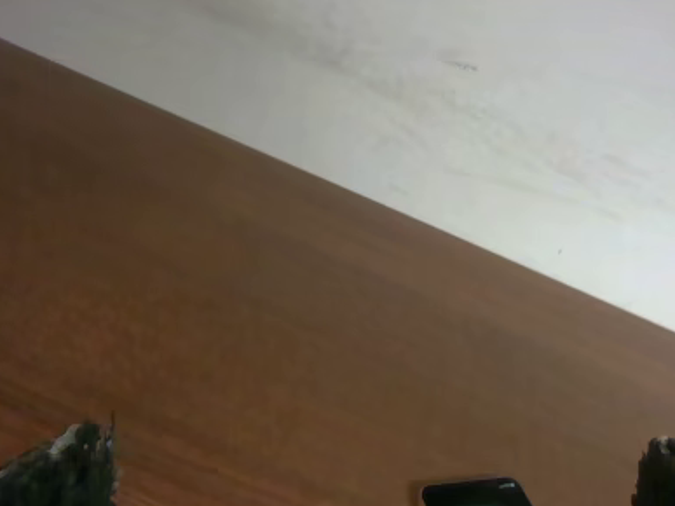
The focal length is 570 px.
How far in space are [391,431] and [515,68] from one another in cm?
38.0

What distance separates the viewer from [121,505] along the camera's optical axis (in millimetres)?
261

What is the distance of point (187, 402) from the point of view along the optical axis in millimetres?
322

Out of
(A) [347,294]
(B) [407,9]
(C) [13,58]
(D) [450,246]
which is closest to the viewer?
(A) [347,294]

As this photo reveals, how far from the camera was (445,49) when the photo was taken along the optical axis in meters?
0.558

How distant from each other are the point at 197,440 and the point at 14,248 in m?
0.191

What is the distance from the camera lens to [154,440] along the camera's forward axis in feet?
0.966

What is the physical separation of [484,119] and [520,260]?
0.164m

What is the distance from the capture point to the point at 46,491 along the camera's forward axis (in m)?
0.080

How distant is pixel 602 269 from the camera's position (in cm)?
60.2

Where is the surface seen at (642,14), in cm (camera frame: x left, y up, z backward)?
(-27.9, 21.8, -49.8)

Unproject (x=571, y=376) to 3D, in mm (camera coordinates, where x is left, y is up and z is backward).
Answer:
(-199, -105, -463)

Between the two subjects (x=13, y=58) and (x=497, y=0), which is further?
(x=13, y=58)

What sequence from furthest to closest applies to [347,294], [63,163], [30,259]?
[63,163]
[347,294]
[30,259]

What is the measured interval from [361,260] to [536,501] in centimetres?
25.4

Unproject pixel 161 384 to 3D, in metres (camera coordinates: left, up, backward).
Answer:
(0.099, -0.075, -0.327)

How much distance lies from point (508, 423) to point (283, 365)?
0.163 meters

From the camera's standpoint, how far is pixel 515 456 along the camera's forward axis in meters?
0.363

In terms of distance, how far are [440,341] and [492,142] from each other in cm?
24.1

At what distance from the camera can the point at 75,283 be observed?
1.237ft

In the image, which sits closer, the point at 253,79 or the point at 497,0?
the point at 497,0

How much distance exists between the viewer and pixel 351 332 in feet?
1.387

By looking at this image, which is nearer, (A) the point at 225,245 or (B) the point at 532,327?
(A) the point at 225,245
